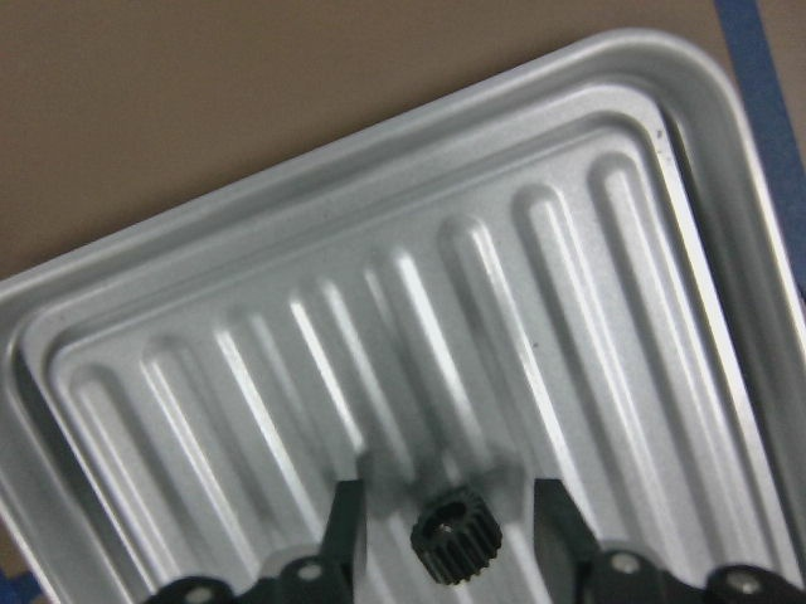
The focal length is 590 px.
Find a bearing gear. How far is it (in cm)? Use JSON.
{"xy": [456, 536], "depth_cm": 14.1}
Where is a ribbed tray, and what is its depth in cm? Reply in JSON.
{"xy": [315, 157], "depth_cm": 13.4}
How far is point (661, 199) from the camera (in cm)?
14.8
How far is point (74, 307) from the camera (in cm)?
14.5
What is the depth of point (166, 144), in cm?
14.2
